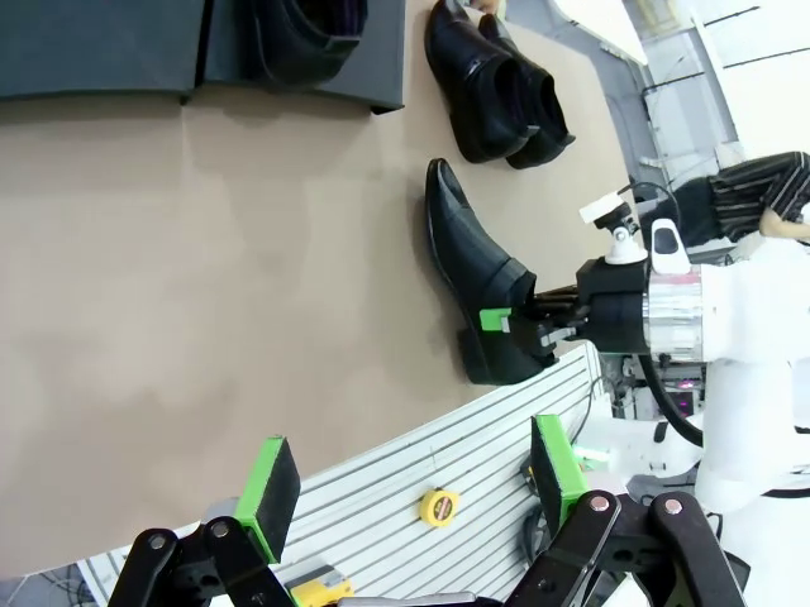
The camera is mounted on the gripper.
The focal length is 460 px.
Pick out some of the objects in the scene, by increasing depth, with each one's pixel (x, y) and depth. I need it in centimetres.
- dark gray box: [372, 75], 42.3 cm
- yellow tape measure: [438, 507], 67.0 cm

